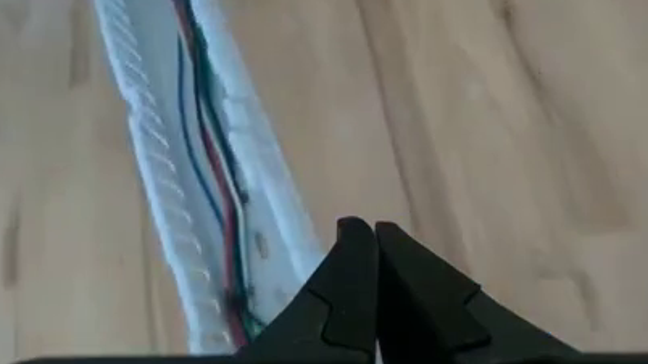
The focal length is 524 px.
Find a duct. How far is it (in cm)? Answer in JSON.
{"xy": [147, 174], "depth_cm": 27.0}
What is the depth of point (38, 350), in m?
0.254
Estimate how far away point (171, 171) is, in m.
0.267
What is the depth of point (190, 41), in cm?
29.3
